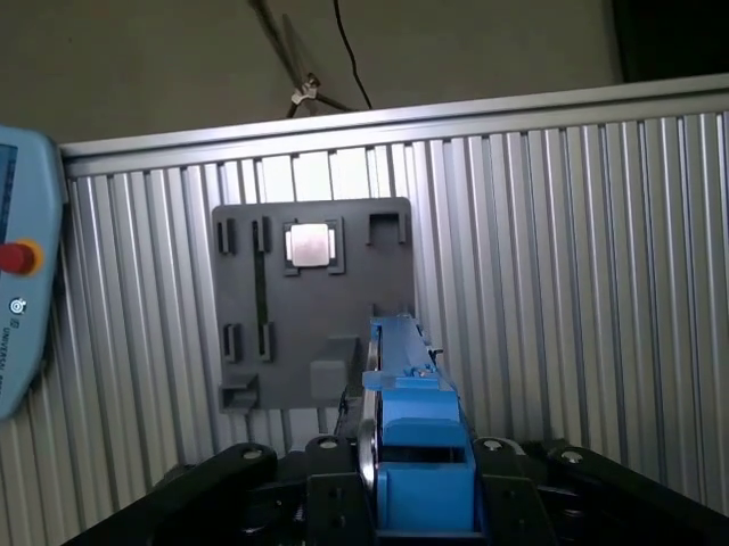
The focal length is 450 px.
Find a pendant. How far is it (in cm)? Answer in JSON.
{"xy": [21, 286], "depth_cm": 43.5}
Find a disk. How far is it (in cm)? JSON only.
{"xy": [367, 447], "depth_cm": 10.3}
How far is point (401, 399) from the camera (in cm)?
10.7
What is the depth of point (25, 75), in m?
1.281
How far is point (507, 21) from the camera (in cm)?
122.1
